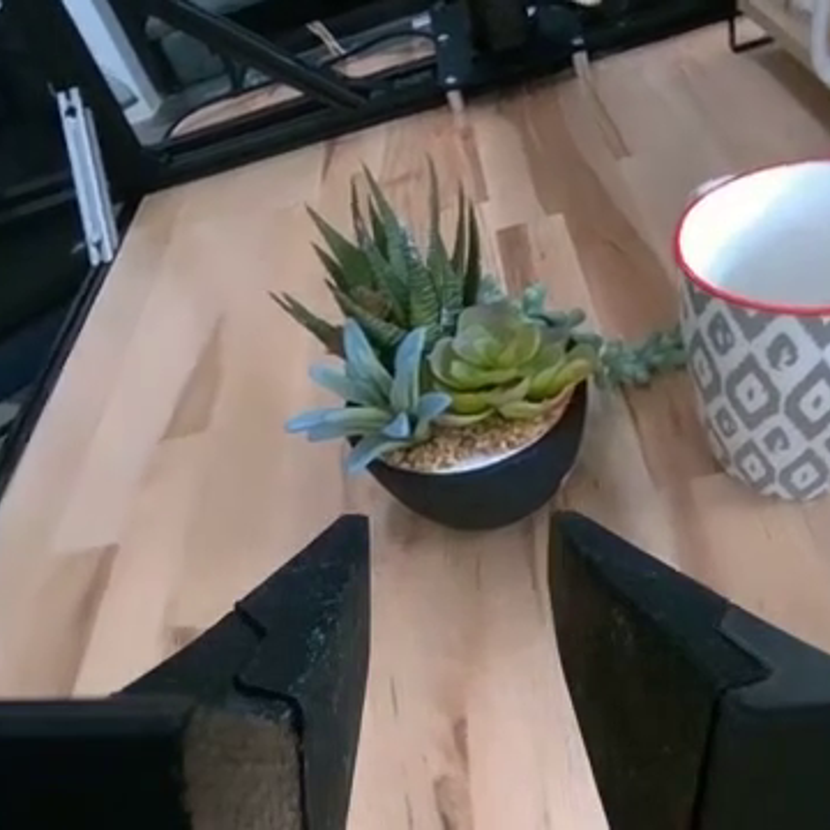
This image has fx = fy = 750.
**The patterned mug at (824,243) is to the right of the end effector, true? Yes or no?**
yes

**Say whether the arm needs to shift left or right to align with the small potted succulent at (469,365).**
right

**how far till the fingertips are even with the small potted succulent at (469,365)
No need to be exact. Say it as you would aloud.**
eighteen centimetres

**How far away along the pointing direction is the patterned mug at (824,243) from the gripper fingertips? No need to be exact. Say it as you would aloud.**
eighteen centimetres

